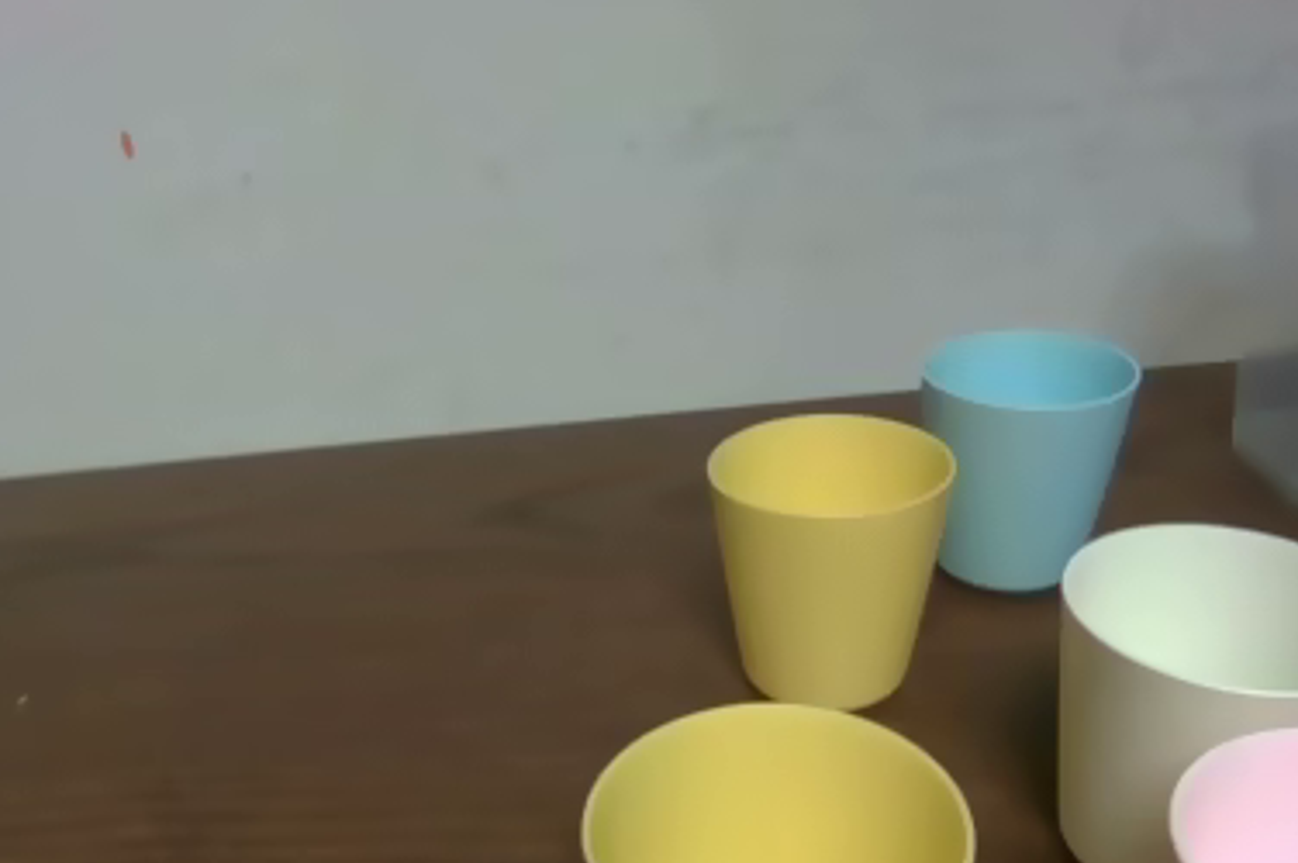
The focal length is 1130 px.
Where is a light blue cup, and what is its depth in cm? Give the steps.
Location: (1030, 516)
Edges: (1032, 333), (1032, 588)
Apparent size = 588 - 333 = 255 px
True size ~ 9.8 cm
Depth = focal length * true size / apparent size = 1130 * 9.8 / 255 = 43.4 cm
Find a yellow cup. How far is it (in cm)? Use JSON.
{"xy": [778, 823], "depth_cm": 26.7}
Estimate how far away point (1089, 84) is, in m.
0.522
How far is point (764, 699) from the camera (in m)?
0.394
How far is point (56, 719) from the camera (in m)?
0.418
